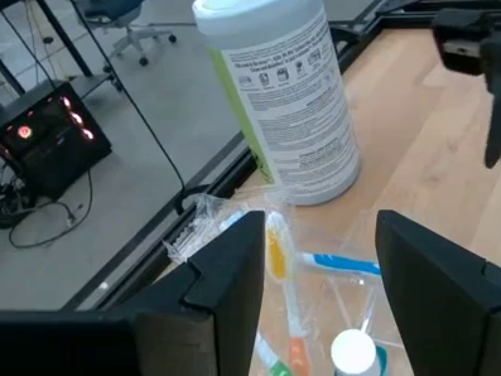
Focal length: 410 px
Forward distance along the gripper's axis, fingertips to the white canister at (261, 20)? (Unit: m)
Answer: 0.221
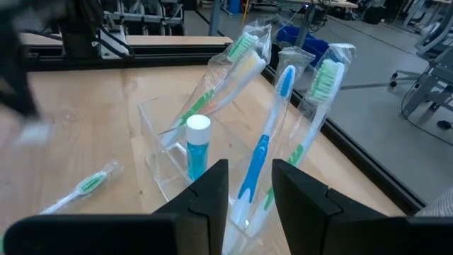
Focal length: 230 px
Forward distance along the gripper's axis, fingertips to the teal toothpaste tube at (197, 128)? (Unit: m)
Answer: 0.094
